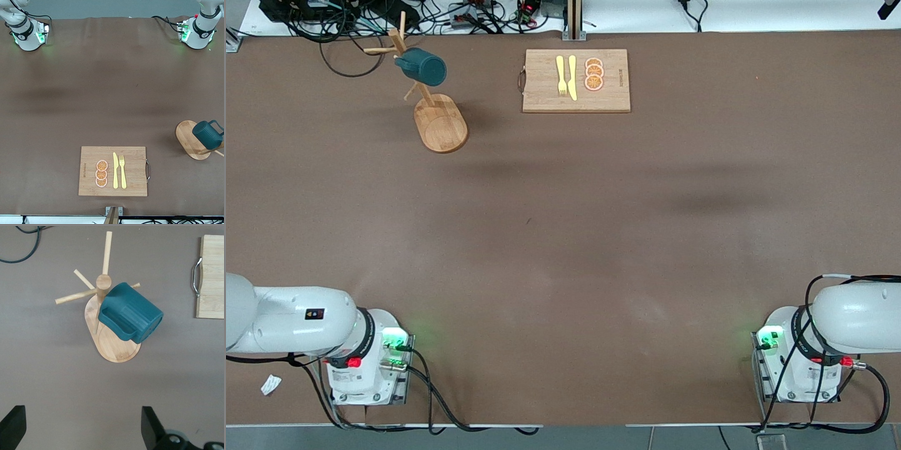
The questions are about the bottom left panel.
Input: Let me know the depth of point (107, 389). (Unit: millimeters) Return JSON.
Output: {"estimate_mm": 610}
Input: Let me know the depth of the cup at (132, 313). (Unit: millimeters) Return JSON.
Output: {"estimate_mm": 344}
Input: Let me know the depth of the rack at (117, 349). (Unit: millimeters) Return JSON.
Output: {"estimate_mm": 597}
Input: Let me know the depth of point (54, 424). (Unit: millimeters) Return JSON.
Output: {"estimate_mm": 602}
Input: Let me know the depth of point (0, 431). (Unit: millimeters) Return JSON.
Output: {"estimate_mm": 109}
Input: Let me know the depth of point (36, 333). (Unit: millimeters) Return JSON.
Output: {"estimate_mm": 587}
